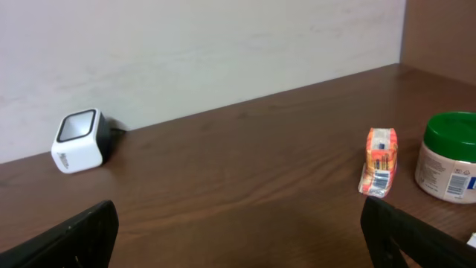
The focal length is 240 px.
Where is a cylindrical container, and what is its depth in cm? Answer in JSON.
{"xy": [445, 173], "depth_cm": 26.0}
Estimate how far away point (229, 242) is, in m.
0.282
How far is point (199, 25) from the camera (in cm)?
52.8
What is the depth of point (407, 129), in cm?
40.3
